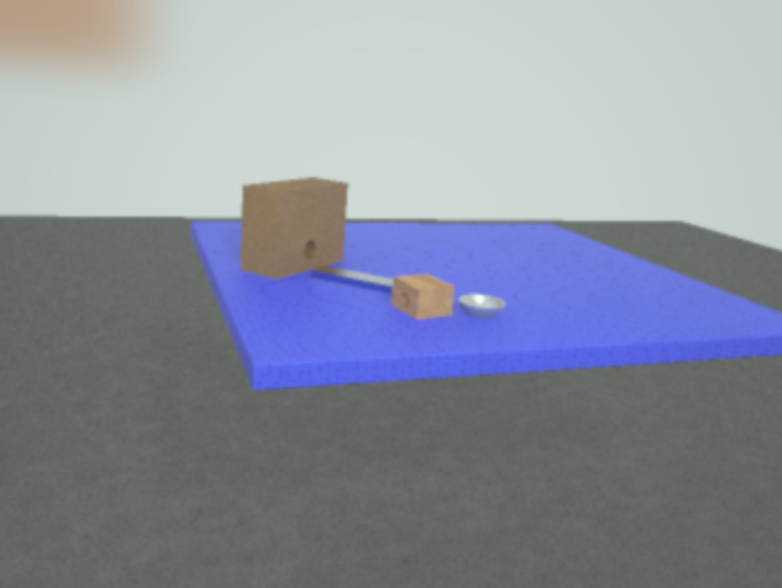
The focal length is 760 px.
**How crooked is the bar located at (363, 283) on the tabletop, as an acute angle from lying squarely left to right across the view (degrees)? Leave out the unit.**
25

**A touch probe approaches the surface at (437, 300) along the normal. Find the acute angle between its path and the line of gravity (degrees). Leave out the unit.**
89

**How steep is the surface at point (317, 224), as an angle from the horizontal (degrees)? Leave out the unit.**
90

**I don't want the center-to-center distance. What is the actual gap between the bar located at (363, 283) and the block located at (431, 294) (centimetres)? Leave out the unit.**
1.8

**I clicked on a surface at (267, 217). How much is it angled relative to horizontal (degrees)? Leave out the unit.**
90

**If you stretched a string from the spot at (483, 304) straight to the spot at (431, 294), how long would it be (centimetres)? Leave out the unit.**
9.9

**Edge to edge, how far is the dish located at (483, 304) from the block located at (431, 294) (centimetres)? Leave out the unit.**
1.2

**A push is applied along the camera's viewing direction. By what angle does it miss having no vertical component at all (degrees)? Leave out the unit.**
16

